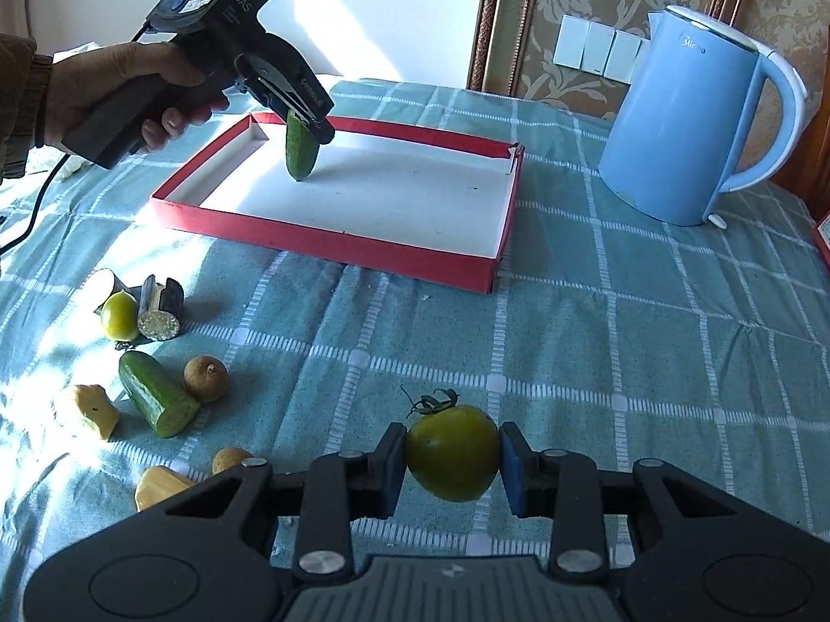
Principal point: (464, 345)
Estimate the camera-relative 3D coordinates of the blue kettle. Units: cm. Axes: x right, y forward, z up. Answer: [23.3, 37.6, 19.9]
